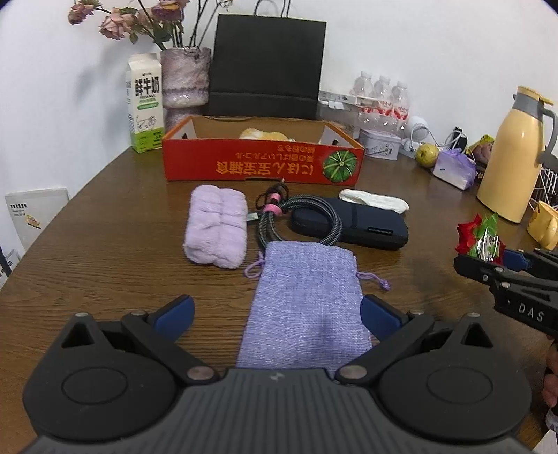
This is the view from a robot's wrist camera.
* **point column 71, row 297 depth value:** 7.2 inches
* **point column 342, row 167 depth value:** 16.2 inches
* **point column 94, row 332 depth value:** 2.7 inches
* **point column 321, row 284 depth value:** 8.7 inches
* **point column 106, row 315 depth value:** 7.0 inches
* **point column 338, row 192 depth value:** 16.2 inches
